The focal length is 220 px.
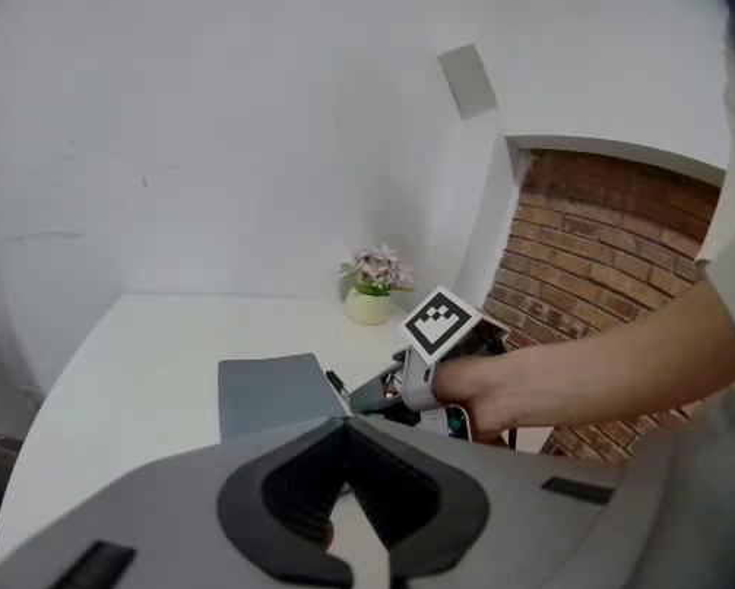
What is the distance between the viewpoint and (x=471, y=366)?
0.587ft

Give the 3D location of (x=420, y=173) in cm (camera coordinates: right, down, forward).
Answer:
(18.1, -40.6, 68.8)

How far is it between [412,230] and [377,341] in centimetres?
43.8

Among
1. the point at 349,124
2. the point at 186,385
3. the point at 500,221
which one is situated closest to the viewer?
the point at 186,385

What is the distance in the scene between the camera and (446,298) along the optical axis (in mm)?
216

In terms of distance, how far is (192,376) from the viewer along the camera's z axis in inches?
9.60

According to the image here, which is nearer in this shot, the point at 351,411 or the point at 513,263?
the point at 351,411

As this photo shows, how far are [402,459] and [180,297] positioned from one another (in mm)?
598

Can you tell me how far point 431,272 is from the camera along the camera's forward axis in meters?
0.814

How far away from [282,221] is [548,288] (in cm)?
86.1

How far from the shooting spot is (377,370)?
39.5 cm

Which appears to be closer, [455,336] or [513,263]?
[455,336]

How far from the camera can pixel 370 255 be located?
1.889 feet

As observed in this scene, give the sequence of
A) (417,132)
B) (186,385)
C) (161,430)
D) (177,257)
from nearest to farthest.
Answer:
(161,430) → (186,385) → (177,257) → (417,132)

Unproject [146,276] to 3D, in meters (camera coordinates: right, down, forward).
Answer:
(-0.530, -0.048, 0.384)

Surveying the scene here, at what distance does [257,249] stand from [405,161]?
522 mm

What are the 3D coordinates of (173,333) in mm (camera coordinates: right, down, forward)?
(-350, 70, 308)

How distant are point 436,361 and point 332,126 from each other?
0.608 meters

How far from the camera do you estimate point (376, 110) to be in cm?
53.5

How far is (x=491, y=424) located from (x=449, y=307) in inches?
4.34

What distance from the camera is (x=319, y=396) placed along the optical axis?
0.286 m

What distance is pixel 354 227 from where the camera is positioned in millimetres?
639

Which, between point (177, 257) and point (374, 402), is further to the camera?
point (177, 257)
